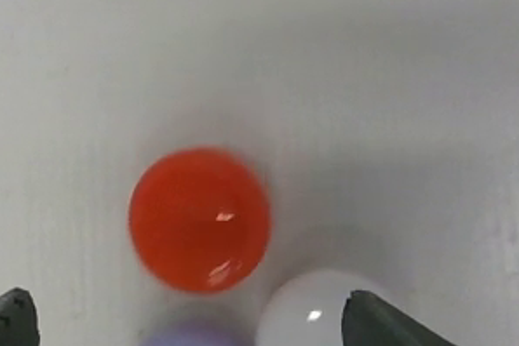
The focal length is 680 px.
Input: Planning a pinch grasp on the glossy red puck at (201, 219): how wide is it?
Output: 5 centimeters
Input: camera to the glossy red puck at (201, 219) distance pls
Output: 22 centimeters
